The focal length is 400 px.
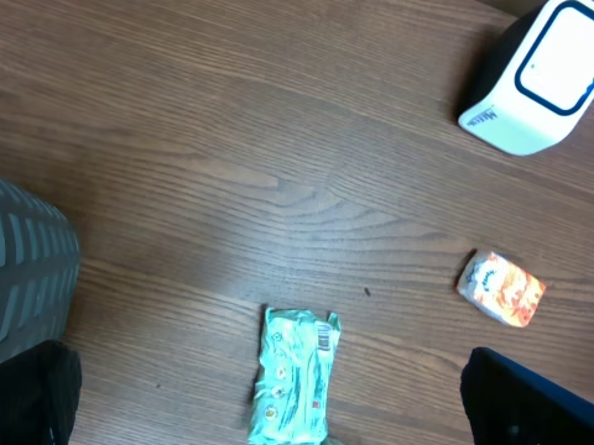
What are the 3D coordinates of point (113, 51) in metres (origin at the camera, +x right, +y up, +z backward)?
(-0.174, 0.162, -0.365)

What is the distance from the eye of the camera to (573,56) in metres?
0.379

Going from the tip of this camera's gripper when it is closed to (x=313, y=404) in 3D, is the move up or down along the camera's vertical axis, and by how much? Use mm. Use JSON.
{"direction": "down", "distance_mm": 132}

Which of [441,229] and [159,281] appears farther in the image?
[441,229]

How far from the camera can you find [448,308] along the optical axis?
434mm

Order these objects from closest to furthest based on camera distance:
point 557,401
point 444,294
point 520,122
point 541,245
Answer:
point 557,401 < point 520,122 < point 444,294 < point 541,245

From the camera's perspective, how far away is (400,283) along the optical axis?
422mm

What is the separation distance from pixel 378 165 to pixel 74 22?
0.323m

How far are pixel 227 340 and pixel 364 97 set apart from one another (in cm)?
28.1

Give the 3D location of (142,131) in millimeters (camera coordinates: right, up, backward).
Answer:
(-146, 86, -369)

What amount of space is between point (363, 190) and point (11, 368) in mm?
370

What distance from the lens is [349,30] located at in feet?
1.375

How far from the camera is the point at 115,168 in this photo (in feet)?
1.188

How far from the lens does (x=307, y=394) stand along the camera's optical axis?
0.365 meters

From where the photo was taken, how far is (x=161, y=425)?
363 millimetres

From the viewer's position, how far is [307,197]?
40.3cm

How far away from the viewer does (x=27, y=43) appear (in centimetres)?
34.8

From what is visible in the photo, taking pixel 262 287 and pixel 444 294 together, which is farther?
pixel 444 294

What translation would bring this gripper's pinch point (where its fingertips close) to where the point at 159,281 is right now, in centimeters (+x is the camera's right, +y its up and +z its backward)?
(-12.1, -2.1, -27.3)

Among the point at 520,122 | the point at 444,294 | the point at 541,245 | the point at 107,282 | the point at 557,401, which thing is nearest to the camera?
the point at 557,401

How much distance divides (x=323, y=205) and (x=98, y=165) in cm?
21.8

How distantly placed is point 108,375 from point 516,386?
1.198ft

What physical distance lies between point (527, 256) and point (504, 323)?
78 millimetres

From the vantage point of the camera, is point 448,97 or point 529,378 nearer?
point 529,378

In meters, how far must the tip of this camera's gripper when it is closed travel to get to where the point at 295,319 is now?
0.288

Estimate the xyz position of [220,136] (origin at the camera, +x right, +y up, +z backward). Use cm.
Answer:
(-7.4, 8.3, -38.5)

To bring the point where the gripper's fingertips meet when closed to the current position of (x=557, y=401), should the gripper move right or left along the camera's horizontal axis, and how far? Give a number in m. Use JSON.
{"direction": "right", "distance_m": 0.053}
